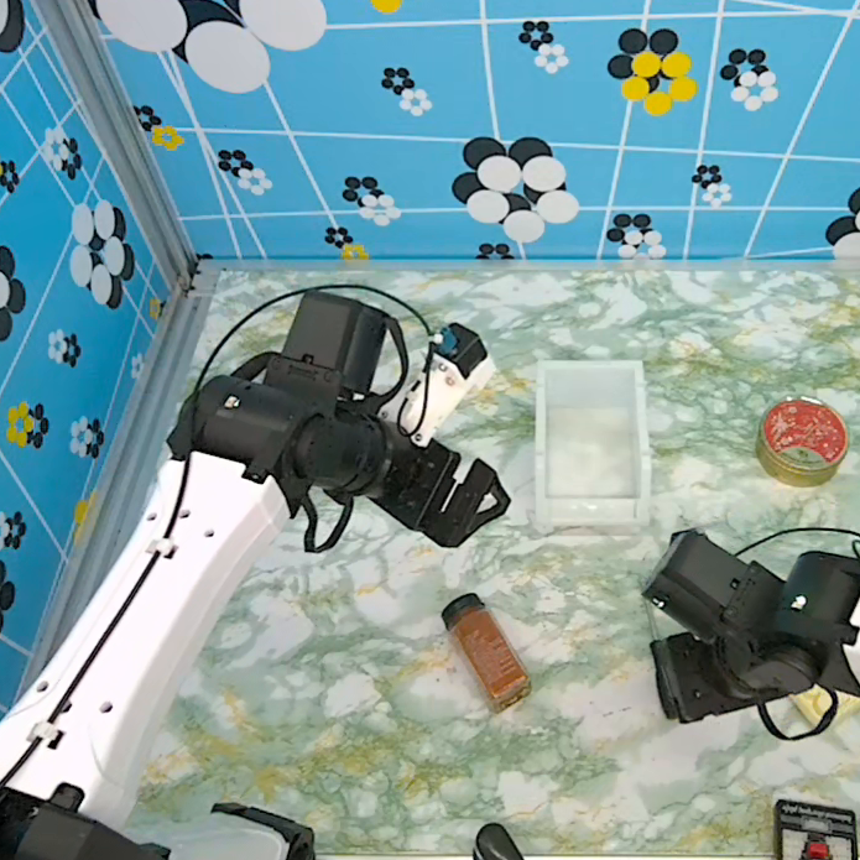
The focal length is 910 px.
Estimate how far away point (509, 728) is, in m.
0.849
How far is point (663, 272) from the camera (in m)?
1.219
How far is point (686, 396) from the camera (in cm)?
108.9
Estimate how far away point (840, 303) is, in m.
1.190
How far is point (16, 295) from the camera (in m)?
0.913
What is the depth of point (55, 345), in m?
0.992
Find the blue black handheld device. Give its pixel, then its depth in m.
(495, 854), 0.733 m
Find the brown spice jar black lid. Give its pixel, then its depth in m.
(504, 684), 0.841 m
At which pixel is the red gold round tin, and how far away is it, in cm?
(801, 442), 100.4 cm
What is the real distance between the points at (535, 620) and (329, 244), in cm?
60.5
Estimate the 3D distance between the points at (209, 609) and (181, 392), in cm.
68.3
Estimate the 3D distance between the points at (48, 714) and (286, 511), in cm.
15.2
